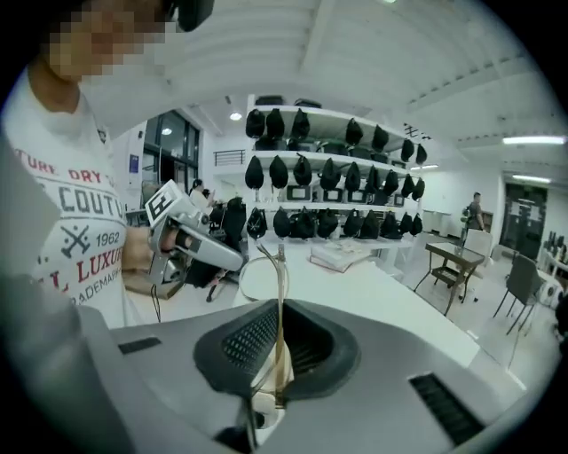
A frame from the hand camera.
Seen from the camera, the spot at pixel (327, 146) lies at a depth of 1129 millimetres.
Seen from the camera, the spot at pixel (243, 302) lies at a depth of 358 millimetres.
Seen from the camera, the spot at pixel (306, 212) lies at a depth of 1091 millimetres.
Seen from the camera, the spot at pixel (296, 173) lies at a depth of 1005 millimetres.
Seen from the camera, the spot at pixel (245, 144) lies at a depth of 5746 millimetres.
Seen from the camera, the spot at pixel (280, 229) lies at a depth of 1040 millimetres.
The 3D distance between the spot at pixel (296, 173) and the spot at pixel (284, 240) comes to 594 millimetres.
